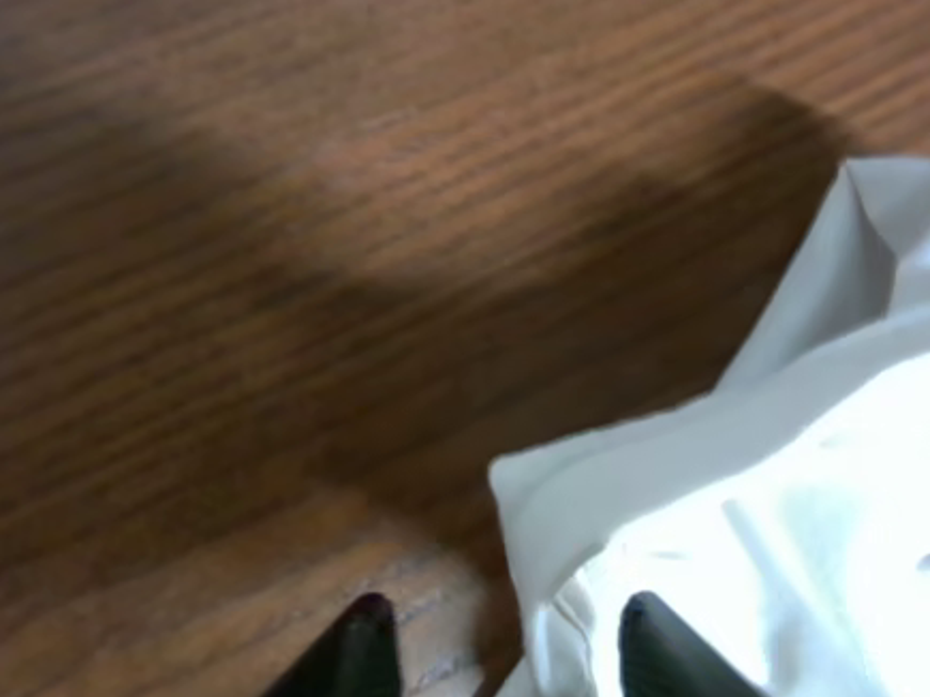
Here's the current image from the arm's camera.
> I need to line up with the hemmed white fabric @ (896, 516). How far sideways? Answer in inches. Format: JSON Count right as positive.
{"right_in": 2.1}
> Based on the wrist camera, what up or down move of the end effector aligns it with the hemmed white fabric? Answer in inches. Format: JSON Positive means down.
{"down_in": -0.5}
